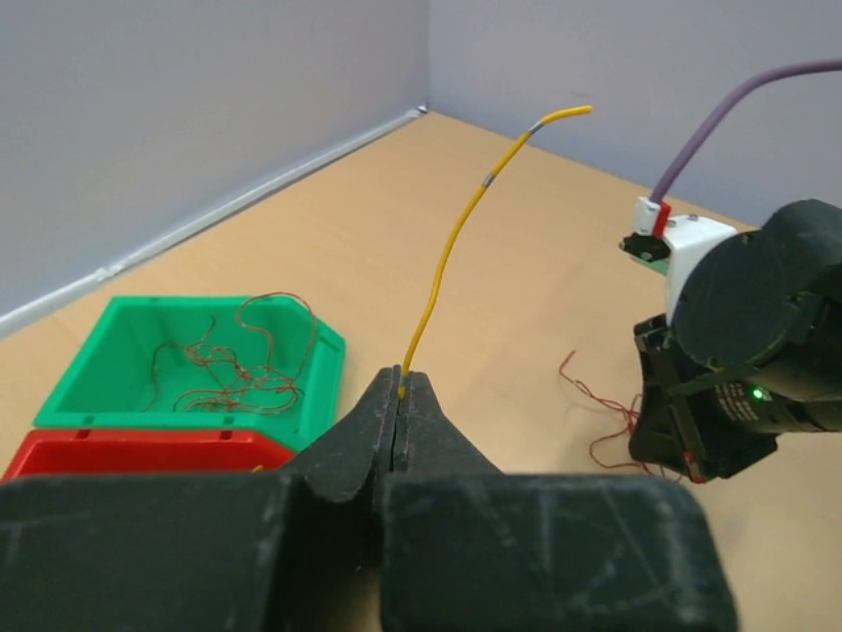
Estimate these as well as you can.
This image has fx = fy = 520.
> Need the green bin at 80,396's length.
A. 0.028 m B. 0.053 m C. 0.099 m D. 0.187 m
D.
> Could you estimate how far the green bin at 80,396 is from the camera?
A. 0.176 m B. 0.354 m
B.
